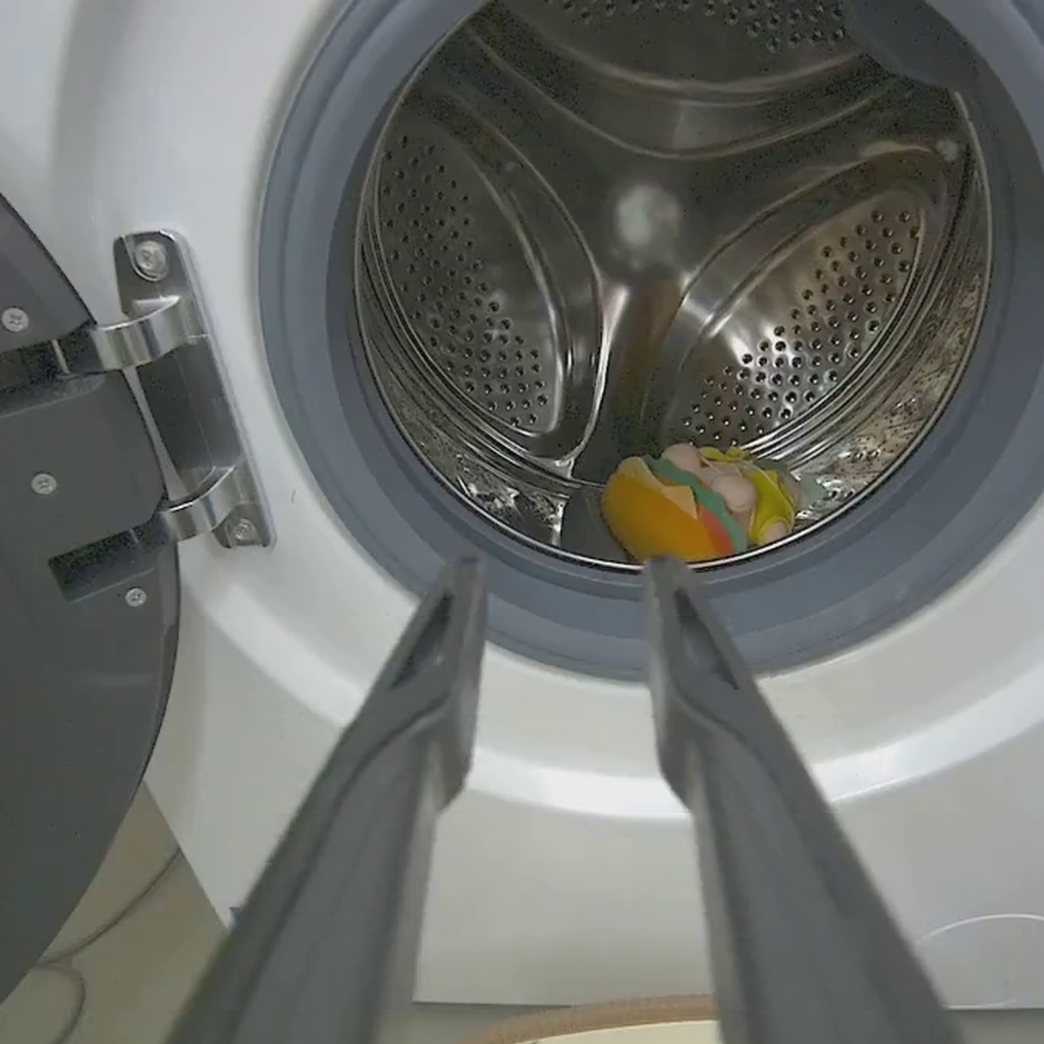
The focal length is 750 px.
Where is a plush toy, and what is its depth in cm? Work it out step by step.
Location: (698, 502)
Opposite edges: (602, 502), (799, 502)
Apparent size = 799 - 602 = 197 px
Actual size ≈ 16.3 cm
Depth = focal length × actual size / apparent size = 750 × 16.3 / 197 = 62.1 cm
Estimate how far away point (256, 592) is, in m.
0.375
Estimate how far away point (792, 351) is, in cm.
69.9
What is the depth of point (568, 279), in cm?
67.9
